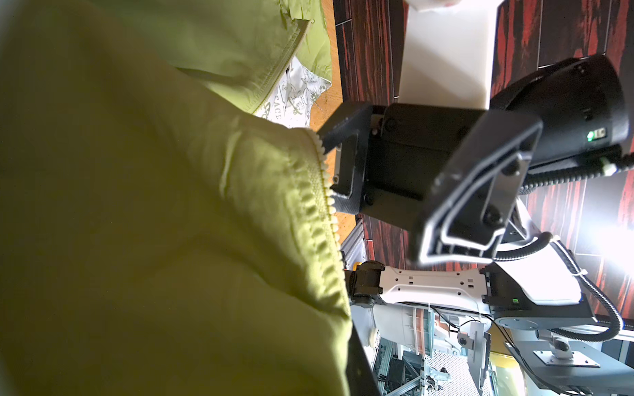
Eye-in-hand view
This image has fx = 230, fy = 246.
does the spot at pixel (x=573, y=130) sit closer to the lens than the spot at pixel (x=315, y=269) does
Reply YES or NO. -> NO
What's the camera depth reading for the spot at pixel (x=584, y=13)? [centimeters] Reply in plain English. -> About 47.0 centimeters from the camera.
Tell me if the spot at pixel (x=522, y=42) is beyond 130 centimeters from the camera. Reply YES or NO. -> NO
Please determine how far apart the spot at pixel (x=362, y=71) and the spot at pixel (x=315, y=269) are. [centimeters] Reply in plain English. -> It's about 74.6 centimeters.
Could you estimate how far the spot at pixel (x=530, y=277) is from the camera? [centimeters] Reply in plain English. -> About 27.6 centimeters.
how far is the spot at pixel (x=584, y=13) from the spot at pixel (x=376, y=190) in real life
[centimeters] Reply in plain English. -> About 73.3 centimeters.
Camera-wise, the spot at pixel (x=376, y=190) or the spot at pixel (x=362, y=71), which is closer? Reply in plain English. -> It's the spot at pixel (x=376, y=190).
